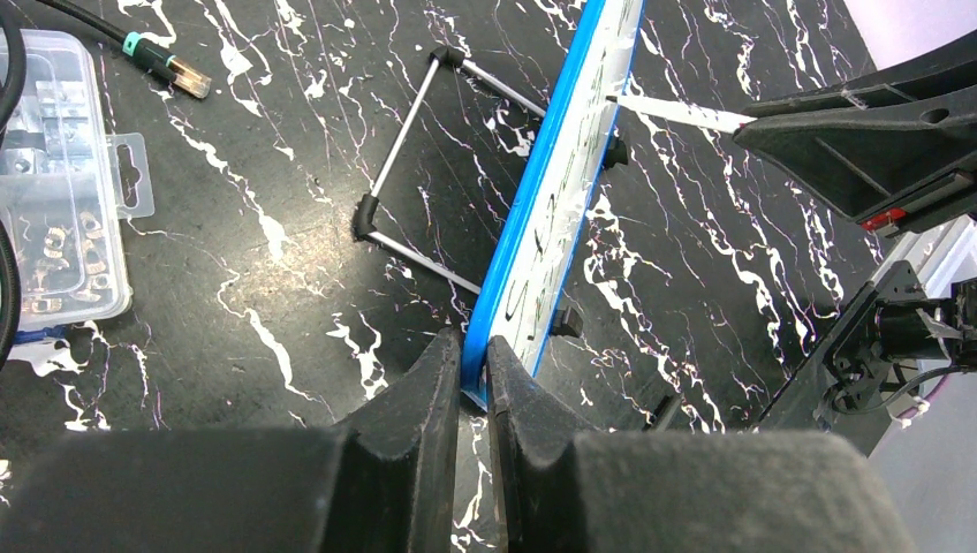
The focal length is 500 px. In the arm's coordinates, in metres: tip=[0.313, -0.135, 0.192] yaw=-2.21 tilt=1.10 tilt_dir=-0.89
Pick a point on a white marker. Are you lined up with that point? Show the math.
White marker: pixel (680, 112)
Spot straight below the gripper: (352, 352)
Gap right in the image ≈ 0.147 m
Gap up in the image ≈ 0.131 m
Image right, in the arm's axes = (cos(yaw), sin(yaw)) = (cos(-2.21), sin(-2.21)) = (-0.597, -0.803)
Image up, in the arm's axes = (-sin(yaw), cos(yaw)) = (0.803, -0.597)
Move = gap right * image right + gap up * image up = 0.147 * (-0.597, -0.803) + 0.131 * (0.803, -0.597) = (0.017, -0.196) m
New position = tip + move = (0.313, -0.135) + (0.017, -0.196) = (0.330, -0.331) m
Length of the move = sqrt(0.017^2 + (-0.196)^2) = 0.197 m
Lined up (within 0.02 m)? 0.197 >= 0.02, so no
